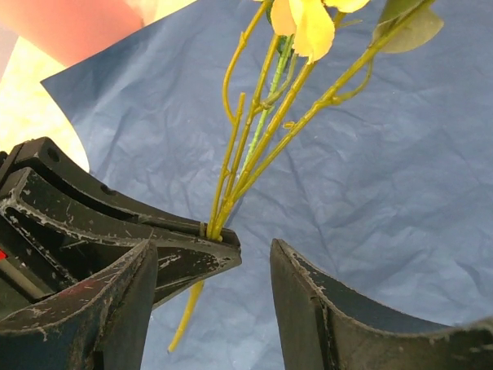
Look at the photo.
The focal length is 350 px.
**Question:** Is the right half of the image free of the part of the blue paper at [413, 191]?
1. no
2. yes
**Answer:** 1

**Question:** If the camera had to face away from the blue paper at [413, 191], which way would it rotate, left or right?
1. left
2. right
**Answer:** 1

